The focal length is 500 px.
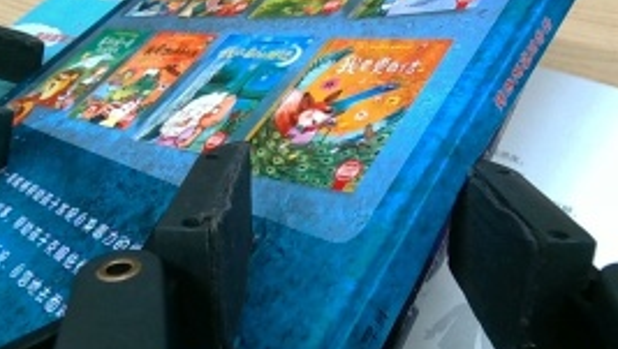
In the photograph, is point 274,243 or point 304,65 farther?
point 304,65

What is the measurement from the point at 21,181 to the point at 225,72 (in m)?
0.078

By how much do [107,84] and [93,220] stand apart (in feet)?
0.269

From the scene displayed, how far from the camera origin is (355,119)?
0.367 feet

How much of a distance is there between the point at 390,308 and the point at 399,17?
0.092m

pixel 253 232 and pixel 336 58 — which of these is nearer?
pixel 253 232

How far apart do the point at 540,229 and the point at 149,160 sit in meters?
0.107

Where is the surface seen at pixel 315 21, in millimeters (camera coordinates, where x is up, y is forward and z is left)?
(50, 166, -2)

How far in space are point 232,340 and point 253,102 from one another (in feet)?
0.259

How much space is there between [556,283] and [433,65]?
0.193 ft

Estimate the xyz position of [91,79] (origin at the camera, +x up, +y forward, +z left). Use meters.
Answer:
(0.039, 0.204, 0.088)

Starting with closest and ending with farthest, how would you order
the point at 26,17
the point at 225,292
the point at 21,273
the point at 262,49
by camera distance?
1. the point at 225,292
2. the point at 21,273
3. the point at 262,49
4. the point at 26,17

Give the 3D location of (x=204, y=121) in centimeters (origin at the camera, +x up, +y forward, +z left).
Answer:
(1.6, 14.9, 3.1)

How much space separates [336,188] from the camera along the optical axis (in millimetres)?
97

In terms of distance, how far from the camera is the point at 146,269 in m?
0.068

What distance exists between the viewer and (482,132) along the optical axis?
0.318 ft

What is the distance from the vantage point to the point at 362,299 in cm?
8.0

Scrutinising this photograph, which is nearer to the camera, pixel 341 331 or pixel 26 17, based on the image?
pixel 341 331

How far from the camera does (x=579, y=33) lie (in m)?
0.262

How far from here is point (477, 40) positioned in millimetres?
114

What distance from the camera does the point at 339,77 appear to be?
13.2 centimetres

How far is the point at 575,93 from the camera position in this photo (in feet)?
0.604

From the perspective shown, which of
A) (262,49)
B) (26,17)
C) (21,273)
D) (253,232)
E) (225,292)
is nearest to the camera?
(225,292)
